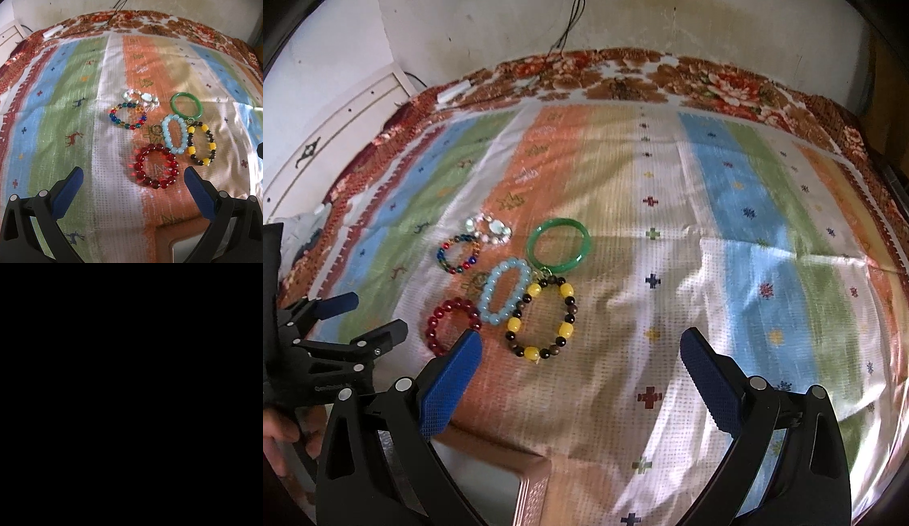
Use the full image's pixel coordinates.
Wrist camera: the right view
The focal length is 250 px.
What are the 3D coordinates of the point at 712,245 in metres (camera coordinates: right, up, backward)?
(0.142, 0.023, -0.250)

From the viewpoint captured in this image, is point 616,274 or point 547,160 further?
point 547,160

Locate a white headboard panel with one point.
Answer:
[324, 146]

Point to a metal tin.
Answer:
(474, 481)

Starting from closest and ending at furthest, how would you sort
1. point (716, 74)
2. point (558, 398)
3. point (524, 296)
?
point (558, 398), point (524, 296), point (716, 74)

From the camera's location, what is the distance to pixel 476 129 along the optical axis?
48.3 cm

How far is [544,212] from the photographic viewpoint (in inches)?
12.08

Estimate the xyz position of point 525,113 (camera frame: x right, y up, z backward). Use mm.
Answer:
(-139, 354, -494)

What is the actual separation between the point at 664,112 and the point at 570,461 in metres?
0.610

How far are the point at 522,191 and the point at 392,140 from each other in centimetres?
67.8

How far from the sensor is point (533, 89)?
594 mm

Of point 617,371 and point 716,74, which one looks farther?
point 716,74

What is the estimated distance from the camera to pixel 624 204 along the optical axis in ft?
0.984

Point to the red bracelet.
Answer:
(453, 325)

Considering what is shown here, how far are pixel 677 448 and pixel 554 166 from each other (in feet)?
1.279

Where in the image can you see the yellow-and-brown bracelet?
(542, 320)

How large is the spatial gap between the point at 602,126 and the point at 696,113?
0.828 ft

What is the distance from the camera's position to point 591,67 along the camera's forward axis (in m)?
0.615

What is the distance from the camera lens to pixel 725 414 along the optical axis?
0.207 feet

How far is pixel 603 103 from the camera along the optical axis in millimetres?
495

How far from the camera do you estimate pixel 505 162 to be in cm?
38.8
